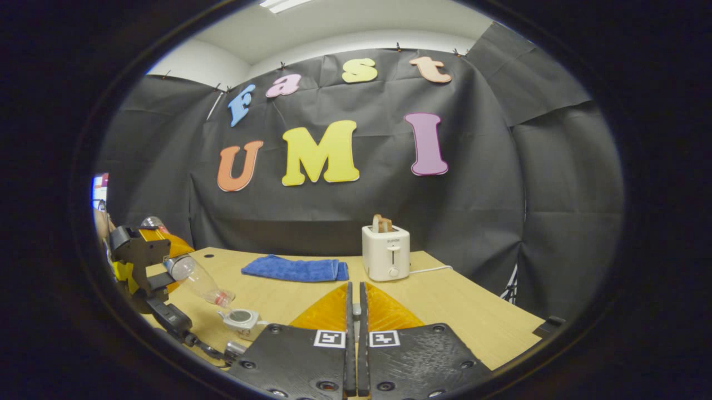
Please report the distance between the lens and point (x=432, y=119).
about 632 mm
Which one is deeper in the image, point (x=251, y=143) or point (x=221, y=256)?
point (x=251, y=143)
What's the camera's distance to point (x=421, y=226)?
about 700 mm
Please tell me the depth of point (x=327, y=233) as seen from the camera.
about 722 mm
